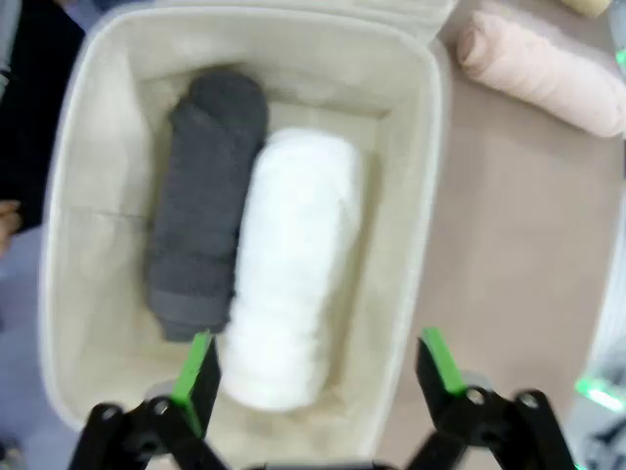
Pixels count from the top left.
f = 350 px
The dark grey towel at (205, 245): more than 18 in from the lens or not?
nope

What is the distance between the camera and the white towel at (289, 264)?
approx. 9.5 in

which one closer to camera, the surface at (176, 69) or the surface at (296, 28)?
the surface at (296, 28)

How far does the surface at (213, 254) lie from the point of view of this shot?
approx. 9.6 in

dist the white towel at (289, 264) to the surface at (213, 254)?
approx. 2.1 in

